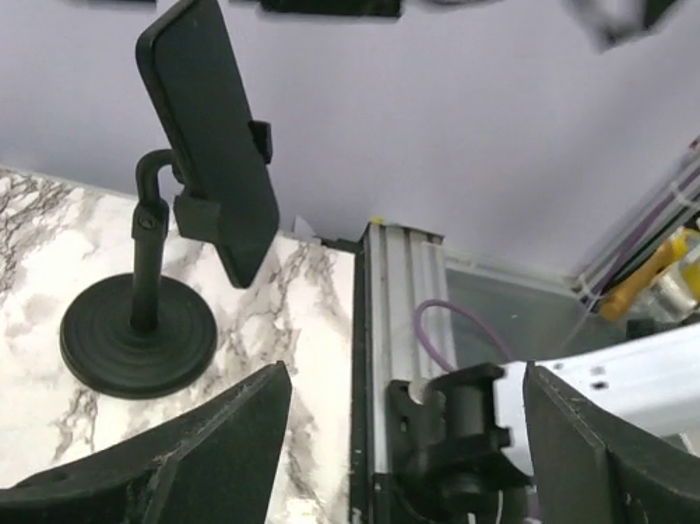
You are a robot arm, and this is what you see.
### Left of the end effector or right of it, where's the black phone near (x=187, y=63)?
Left

### how far in front of the tool tip is the black phone near (x=187, y=63), along the approach
About 16.0 cm

